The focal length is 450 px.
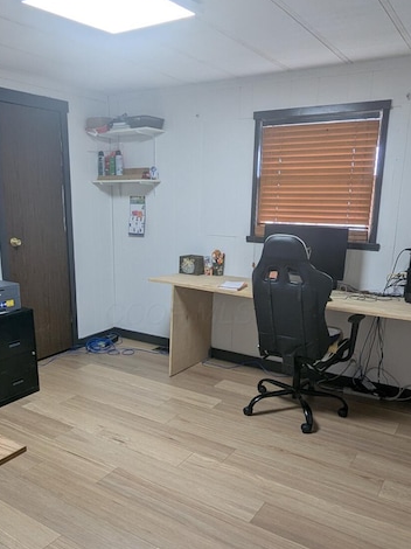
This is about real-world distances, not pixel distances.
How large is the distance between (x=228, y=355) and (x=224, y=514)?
2.11m

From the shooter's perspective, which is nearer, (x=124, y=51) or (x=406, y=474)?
(x=406, y=474)

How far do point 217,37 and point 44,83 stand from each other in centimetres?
176

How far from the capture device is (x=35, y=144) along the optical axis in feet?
12.4

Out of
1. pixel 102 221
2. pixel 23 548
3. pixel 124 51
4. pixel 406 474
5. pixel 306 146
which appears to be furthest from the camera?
pixel 102 221

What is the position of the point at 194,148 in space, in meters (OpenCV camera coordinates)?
(-0.11, -1.08, 4.04)

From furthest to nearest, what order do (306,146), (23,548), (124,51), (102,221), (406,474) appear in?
(102,221)
(306,146)
(124,51)
(406,474)
(23,548)

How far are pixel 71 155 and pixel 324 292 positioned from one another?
8.71 feet

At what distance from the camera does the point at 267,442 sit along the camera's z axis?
2.72 meters

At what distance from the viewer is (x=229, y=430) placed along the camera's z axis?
2.85 metres

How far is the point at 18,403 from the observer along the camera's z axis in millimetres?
3114

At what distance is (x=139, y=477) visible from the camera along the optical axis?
7.55ft

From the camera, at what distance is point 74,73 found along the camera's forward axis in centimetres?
360

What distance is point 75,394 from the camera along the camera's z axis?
130 inches

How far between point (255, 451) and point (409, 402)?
1.41 metres

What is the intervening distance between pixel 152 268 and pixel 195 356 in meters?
1.00

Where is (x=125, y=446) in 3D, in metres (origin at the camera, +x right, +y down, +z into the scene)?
(-0.48, 1.04, 2.59)

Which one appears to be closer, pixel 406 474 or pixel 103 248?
pixel 406 474

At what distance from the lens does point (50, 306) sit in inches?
159

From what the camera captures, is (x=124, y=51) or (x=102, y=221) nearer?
(x=124, y=51)

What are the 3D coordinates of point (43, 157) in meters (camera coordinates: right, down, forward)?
(-1.39, -0.98, 3.85)

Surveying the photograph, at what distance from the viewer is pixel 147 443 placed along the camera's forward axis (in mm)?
2642

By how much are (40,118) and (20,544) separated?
3231mm
